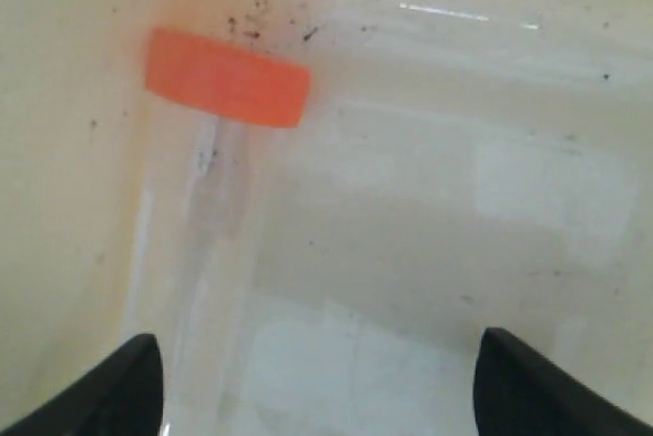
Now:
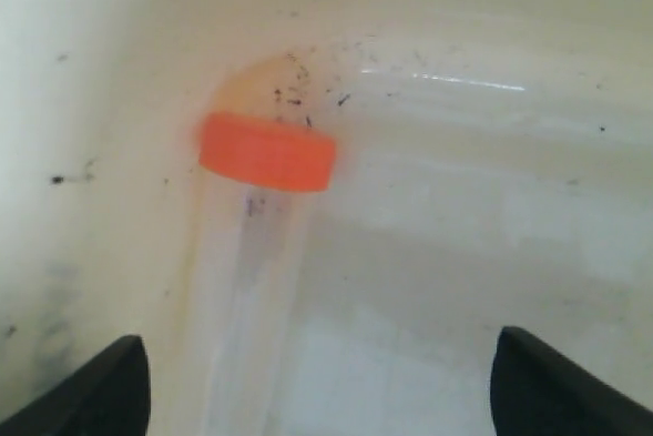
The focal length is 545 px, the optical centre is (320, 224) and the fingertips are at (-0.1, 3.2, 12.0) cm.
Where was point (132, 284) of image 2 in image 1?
[53, 250]
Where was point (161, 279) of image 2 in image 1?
[91, 241]
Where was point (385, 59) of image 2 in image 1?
out of view
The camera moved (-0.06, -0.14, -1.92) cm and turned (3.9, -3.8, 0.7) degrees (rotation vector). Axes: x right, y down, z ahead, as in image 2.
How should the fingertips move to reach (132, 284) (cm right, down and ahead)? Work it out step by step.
Same point in image 1: (53, 250)
Lens distortion: small
With the camera's turn undone = (53, 250) rotated by (-3.9, 3.8, -0.7) degrees = (96, 289)
Shift in x = 96 − 132 = -36 px
Pixels from centre = 96 − 320 = -224 px
Depth = (focal length × move right − pixels from centre × move ahead) / shift = (545 × (-0.06) − (-224) × (-1.92)) / (-36) = (-32.7 − 430.08) / (-36) = -462.78 / (-36) = 12.9 cm
Right of the camera = (x − centre x) × depth / focal length = (132 − 320) × 12.9 / 545 = -4.4 cm
Down from the camera = (y − centre y) × depth / focal length = (284 − 224) × 12.9 / 545 = 1.4 cm
Offset = (right, down, depth) − fingertips = (-4.4, 1.4, 12.9) − (-0.1, 3.2, 12.0) = (-4.3, -1.8, 0.9) cm
Is that point where the fingertips would close? no
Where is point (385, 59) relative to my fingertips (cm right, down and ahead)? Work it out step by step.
Same point in image 1: out of view, so can't triangulate
Depth ≈ 14.0 cm
Right of the camera = (x − centre x) × depth / focal length = (385 − 320) × 14.0 / 545 = 1.7 cm
Down from the camera = (y − centre y) × depth / focal length = (59 − 224) × 14.0 / 545 = -4.2 cm
Offset = (right, down, depth) − fingertips = (1.7, -4.2, 14.0) − (-0.1, 3.2, 12.0) = (1.8, -7.4, 2.0) cm
Is that point where the fingertips would close? no
